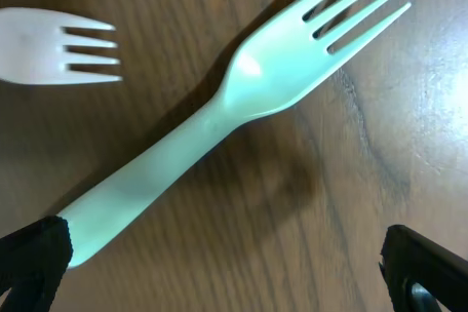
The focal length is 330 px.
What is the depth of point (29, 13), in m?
0.113
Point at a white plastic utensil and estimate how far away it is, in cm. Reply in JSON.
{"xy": [8, 44], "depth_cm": 11.6}
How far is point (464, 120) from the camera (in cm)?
10.7
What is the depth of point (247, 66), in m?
0.108
